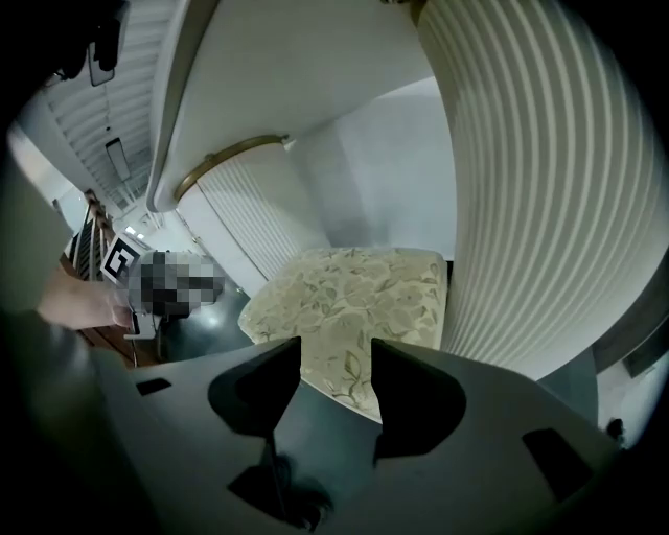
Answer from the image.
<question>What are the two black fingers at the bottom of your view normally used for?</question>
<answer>Gripping and holding objects</answer>
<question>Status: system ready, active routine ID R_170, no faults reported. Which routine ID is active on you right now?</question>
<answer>The active routine ID is R_170.</answer>
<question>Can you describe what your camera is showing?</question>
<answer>A wide, round-edged view shows two black gripper fingers in front of a cream floral padded surface, with curved white ribbed panels around it and a person's hand at the left.</answer>
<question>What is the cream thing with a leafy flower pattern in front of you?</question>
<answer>It looks like a padded seat or cushion.</answer>
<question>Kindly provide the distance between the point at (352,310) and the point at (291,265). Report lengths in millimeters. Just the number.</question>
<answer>216</answer>
